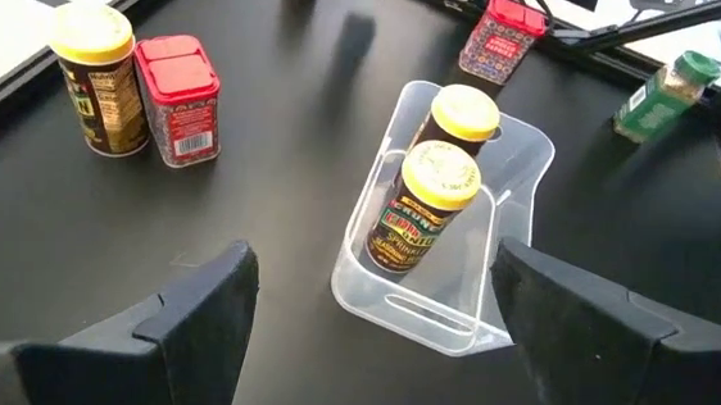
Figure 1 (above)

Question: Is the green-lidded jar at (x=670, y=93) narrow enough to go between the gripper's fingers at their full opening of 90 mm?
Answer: Yes

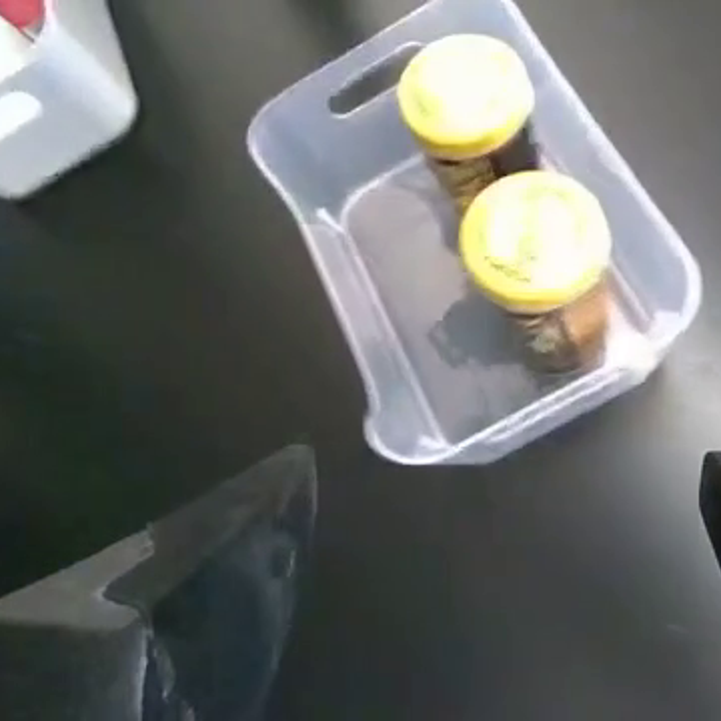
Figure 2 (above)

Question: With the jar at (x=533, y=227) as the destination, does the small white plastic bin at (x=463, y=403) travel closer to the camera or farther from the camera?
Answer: closer

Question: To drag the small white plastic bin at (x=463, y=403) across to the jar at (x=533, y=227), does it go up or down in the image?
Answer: up

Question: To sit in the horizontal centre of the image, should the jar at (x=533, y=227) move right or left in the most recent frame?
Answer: left

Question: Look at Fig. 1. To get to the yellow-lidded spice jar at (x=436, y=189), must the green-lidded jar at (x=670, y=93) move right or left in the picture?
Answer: left

